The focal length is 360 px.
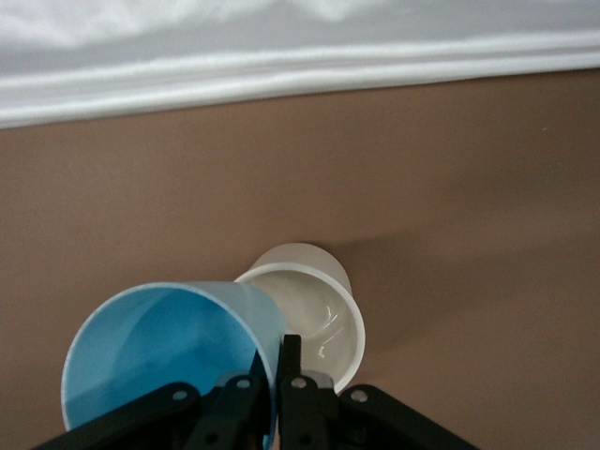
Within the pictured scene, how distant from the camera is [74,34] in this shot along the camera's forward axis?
0.278 m

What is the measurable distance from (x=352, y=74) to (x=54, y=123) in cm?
24.2

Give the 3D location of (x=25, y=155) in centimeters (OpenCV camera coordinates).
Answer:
(-23.2, -6.2, 30.1)

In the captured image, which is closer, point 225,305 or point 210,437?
point 210,437

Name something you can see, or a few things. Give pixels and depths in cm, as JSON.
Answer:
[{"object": "small bright-blue plastic cup", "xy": [169, 361], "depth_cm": 17.5}, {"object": "cream cylindrical mug", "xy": [319, 314], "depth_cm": 29.8}]

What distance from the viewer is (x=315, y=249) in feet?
0.900

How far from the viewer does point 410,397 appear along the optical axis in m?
0.309

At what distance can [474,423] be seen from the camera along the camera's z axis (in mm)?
309

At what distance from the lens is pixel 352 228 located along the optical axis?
0.953 ft

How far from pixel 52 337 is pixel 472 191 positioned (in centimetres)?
38.2

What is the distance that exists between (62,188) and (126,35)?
0.445 feet

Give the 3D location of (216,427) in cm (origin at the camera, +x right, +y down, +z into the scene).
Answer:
(-2.1, 4.9, 8.9)

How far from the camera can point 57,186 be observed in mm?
303

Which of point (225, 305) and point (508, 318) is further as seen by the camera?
point (508, 318)

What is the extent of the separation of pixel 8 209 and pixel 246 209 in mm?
207

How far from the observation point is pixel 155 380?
0.548 feet

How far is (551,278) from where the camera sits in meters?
0.285

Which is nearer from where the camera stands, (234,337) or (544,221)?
(234,337)
